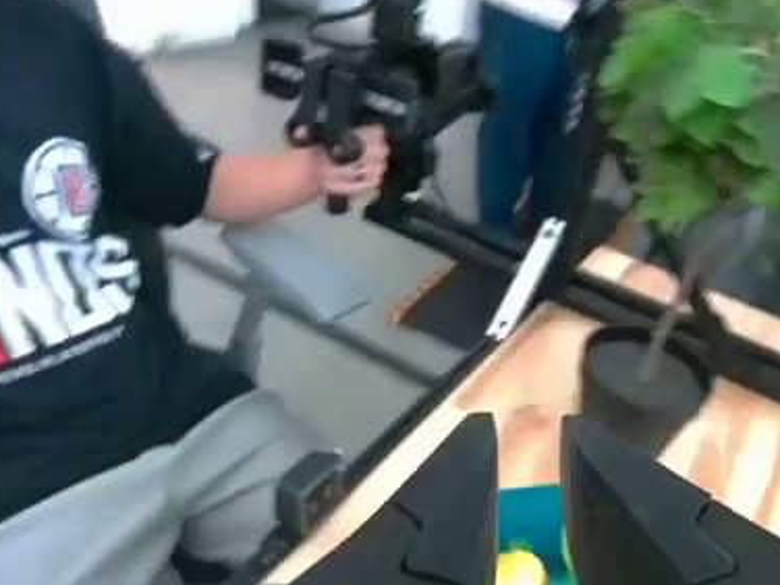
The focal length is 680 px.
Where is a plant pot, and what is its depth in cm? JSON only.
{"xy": [642, 409], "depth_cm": 55.5}
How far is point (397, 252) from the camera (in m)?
2.550
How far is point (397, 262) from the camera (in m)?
2.491
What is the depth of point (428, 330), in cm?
215.5
